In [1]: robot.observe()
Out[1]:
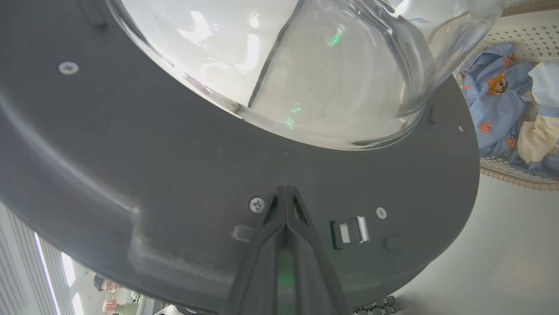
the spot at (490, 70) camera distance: 14.3 in
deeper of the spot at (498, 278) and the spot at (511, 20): the spot at (498, 278)
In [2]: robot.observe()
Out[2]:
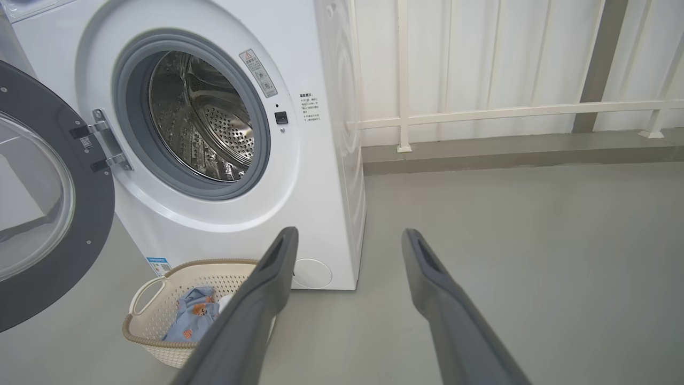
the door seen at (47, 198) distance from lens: 18.7 in
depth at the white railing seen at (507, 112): 45.4 in
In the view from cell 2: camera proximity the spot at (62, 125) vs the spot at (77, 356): the spot at (62, 125)
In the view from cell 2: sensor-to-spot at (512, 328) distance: 21.3 in
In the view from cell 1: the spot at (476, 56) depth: 15.7 in
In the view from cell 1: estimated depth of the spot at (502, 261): 14.8 in
